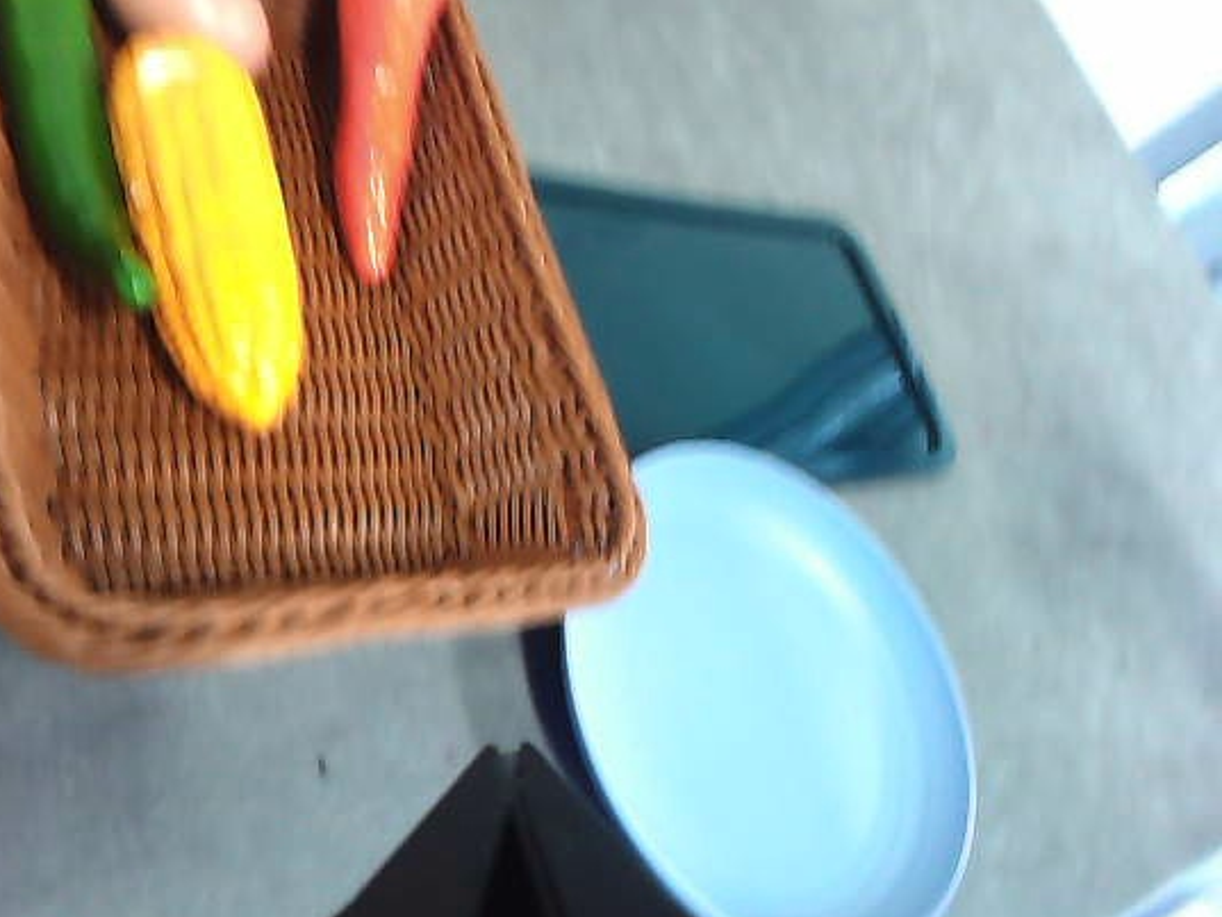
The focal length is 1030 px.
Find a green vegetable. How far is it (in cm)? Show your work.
Location: (64, 126)
Edges: (17, 154), (110, 134)
Span in pixels = √((110 - 17)² + (154 - 134)²) = 95 px
True span ≈ 2.8 cm
Distance from the camera = focal length × true span / span in pixels = 1030 × 2.8 / 95 = 30.4 cm
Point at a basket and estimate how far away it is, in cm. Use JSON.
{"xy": [337, 481], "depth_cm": 34.4}
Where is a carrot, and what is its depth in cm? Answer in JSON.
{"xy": [383, 103], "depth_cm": 37.3}
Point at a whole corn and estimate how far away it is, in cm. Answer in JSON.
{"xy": [210, 217], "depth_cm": 30.3}
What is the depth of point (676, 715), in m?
0.389
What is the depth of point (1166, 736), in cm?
56.3
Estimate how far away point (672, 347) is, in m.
0.478
